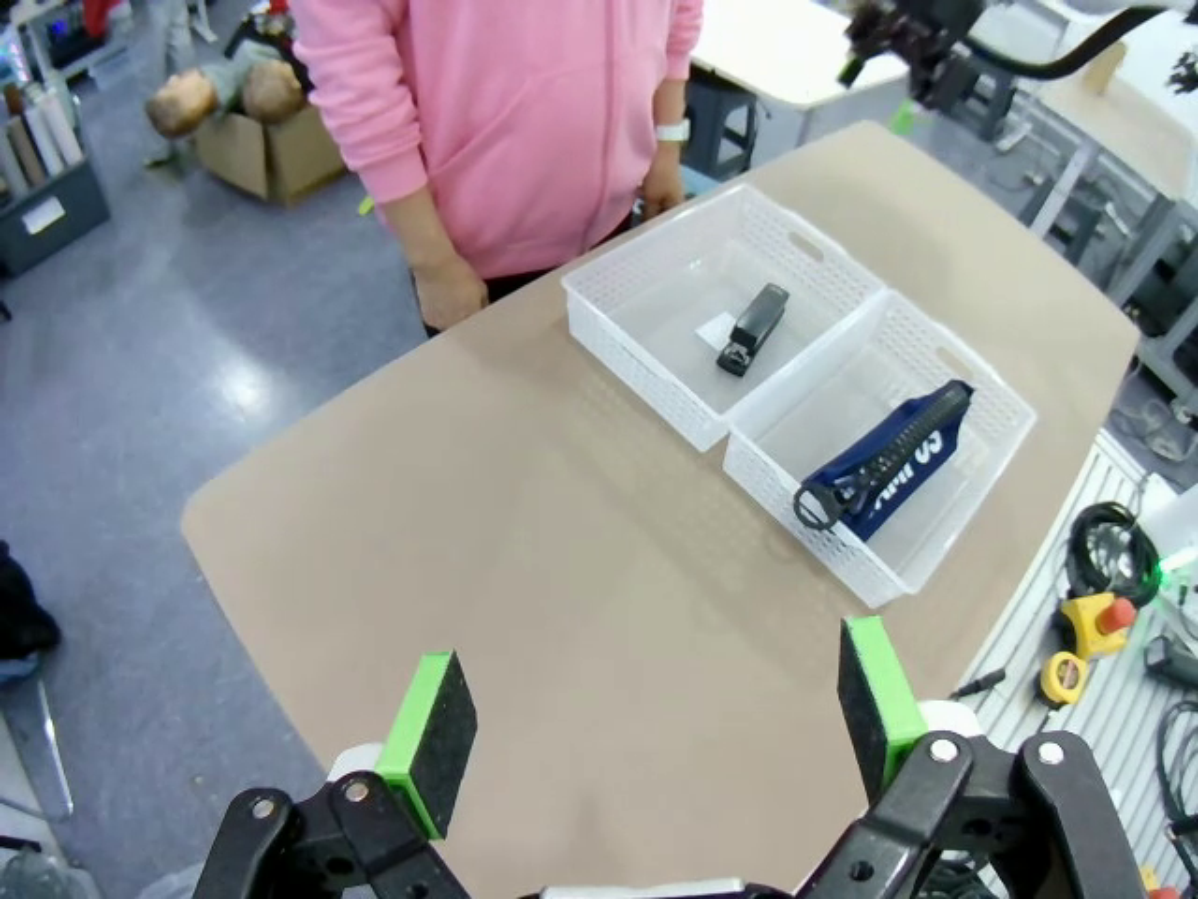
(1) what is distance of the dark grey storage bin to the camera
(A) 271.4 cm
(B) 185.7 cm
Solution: (B)
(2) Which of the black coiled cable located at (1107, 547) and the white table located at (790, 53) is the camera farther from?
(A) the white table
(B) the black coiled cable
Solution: (A)
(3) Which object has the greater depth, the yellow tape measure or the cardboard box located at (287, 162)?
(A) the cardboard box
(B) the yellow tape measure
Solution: (A)
